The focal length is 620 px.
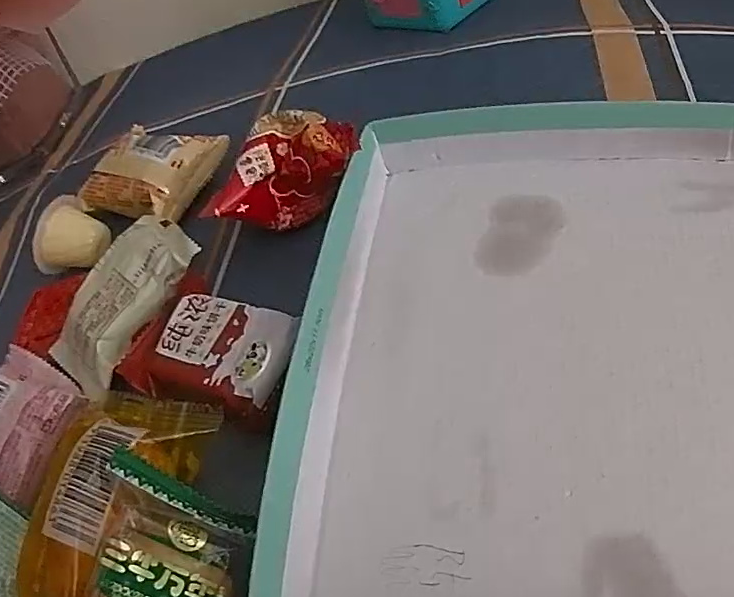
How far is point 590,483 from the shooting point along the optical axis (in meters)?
0.175

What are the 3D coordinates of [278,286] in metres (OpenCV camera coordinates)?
(-0.040, -0.006, 0.277)

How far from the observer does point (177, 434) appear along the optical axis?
21.6cm

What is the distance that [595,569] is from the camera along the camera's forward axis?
0.158 metres

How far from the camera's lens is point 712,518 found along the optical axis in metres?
0.155

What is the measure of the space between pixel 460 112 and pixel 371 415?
5.75 inches

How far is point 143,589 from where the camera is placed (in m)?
0.167

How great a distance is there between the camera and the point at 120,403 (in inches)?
9.35

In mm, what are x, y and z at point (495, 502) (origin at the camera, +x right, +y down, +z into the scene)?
(39, 64, 182)

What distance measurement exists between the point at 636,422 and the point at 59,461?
0.202m

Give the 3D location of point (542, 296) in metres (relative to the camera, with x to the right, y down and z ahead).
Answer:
(0.065, -0.001, 0.225)

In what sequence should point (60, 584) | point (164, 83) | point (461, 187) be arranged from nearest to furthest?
point (60, 584) < point (461, 187) < point (164, 83)

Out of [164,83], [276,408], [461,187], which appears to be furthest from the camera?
[164,83]

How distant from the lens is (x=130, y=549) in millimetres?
171

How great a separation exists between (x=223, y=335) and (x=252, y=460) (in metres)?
0.049

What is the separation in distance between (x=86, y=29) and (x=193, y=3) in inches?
4.60

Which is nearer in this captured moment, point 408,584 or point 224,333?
point 408,584

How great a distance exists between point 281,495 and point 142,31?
512mm

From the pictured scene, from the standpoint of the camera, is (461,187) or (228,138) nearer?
(461,187)

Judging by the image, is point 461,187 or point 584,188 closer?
point 584,188

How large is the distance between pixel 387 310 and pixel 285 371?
1.92 inches

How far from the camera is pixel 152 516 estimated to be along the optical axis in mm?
180

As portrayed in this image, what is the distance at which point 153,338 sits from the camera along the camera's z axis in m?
0.252
